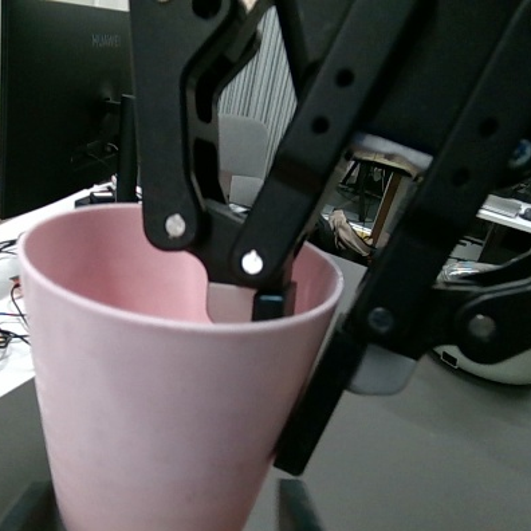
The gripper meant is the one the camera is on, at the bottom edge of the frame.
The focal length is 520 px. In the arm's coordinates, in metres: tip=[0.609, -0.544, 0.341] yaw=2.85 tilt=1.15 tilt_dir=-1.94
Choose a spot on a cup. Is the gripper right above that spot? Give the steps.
Cup: at (169, 415)
Where the gripper would land: (167, 523)
Gap right in the image ~ -0.005 m
Gap up in the image ~ -0.021 m, after correcting for the viewing angle (in raw pixels, the point is above the landing spot)
Image right, in the arm's axes = (cos(yaw), sin(yaw)) = (cos(2.85), sin(2.85)) = (-0.958, 0.287)
Image up, in the arm's axes = (-sin(yaw), cos(yaw)) = (-0.287, -0.958)
Move = gap right * image right + gap up * image up = -0.005 * (-0.958, 0.287) + (-0.021) * (-0.287, -0.958) = (0.011, 0.019) m
New position = tip + move = (0.609, -0.544) + (0.011, 0.019) = (0.620, -0.525) m
Distance to move = sqrt(0.011**2 + 0.019**2) = 0.022 m
Lined up (within 0.02 m)? 0.022 >= 0.02, so no
